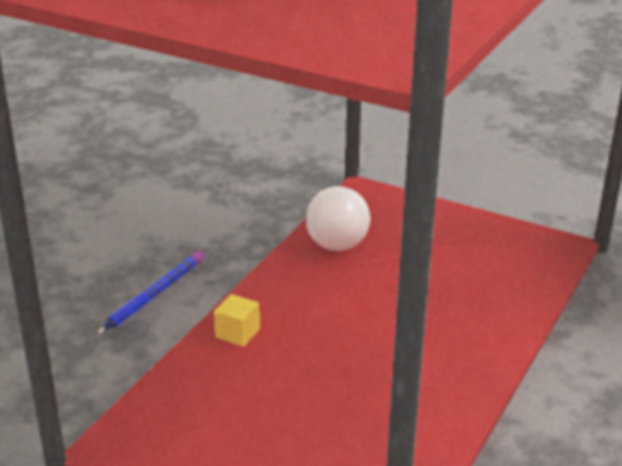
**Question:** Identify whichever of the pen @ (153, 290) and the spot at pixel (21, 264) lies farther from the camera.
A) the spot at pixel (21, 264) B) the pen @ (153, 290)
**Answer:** B

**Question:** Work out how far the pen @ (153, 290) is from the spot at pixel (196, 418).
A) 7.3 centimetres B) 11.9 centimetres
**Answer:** B

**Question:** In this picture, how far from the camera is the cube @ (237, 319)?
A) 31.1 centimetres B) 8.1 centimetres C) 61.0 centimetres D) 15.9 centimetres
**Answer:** C

